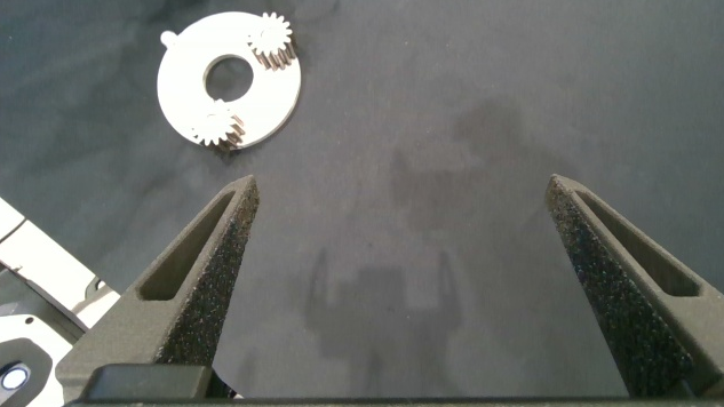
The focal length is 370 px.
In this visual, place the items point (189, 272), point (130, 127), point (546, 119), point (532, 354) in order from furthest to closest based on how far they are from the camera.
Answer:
1. point (130, 127)
2. point (546, 119)
3. point (532, 354)
4. point (189, 272)

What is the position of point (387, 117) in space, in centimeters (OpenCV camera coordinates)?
(2.4, -8.1, 34.9)

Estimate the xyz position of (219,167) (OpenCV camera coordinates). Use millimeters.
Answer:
(-134, -34, 351)

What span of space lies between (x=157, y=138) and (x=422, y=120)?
25.4cm

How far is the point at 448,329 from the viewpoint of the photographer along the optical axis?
0.319 metres

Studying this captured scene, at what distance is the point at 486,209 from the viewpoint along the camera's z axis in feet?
1.087

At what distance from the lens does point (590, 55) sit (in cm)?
34.6

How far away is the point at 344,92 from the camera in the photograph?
0.355 m

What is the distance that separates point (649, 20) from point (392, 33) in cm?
24.5

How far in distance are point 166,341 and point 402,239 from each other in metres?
0.273

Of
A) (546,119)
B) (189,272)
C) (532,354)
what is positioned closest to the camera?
(189,272)

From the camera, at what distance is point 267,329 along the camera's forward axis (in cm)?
32.7

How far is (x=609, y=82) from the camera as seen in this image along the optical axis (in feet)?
1.120

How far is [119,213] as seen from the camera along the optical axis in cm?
35.0

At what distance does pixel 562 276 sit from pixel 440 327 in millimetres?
115

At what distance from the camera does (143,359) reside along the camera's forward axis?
0.065 m

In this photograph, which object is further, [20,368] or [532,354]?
[20,368]

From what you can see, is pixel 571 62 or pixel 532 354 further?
pixel 571 62

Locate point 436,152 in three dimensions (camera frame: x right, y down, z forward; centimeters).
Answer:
(6.8, -4.7, 34.1)

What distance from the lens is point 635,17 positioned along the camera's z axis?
1.146 feet

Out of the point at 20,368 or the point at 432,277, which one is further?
the point at 20,368

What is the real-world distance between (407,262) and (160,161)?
0.251 m

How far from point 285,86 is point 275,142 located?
0.176 feet
